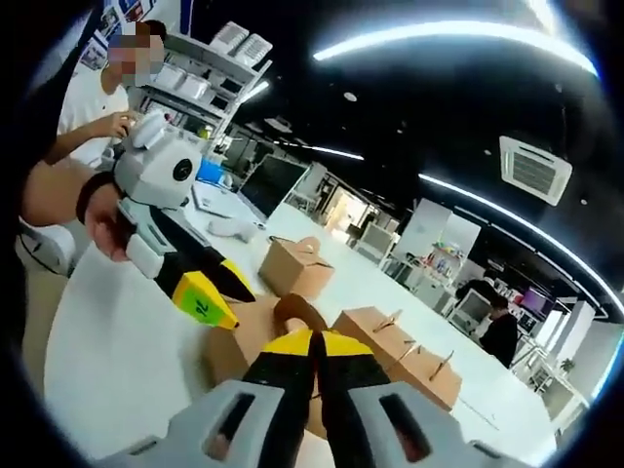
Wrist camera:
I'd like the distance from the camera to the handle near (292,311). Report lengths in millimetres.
154 millimetres
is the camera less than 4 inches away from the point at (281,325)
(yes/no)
no
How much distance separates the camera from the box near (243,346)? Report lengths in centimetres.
12.6 centimetres
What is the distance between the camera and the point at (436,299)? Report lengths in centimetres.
251.1 centimetres
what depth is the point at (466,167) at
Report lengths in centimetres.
253.2 centimetres
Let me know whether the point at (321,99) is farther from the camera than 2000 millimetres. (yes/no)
yes
